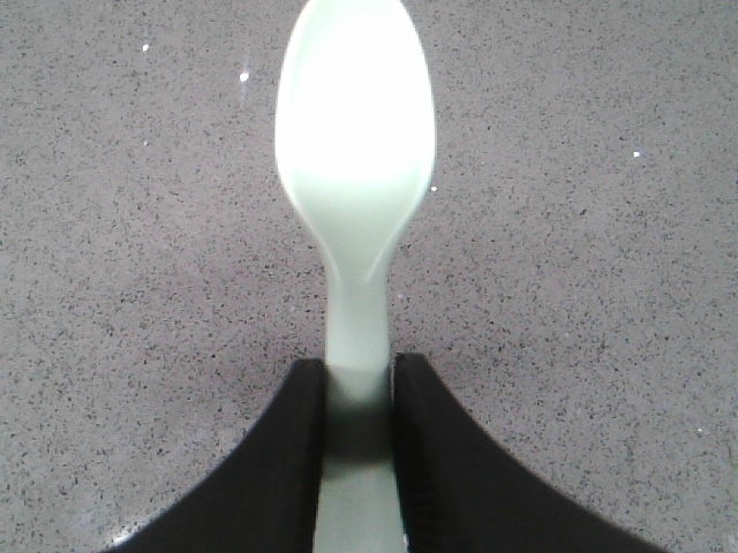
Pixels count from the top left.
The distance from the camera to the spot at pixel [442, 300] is thirty-eight centimetres.
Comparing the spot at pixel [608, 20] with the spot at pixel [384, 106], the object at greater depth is the spot at pixel [608, 20].
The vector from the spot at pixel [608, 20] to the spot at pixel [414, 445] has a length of forty-seven centimetres.
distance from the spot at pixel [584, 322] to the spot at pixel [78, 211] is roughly thirty-five centimetres
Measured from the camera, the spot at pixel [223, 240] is thirty-nine centimetres away.
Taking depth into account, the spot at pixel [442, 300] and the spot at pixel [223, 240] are fifteen centimetres apart.
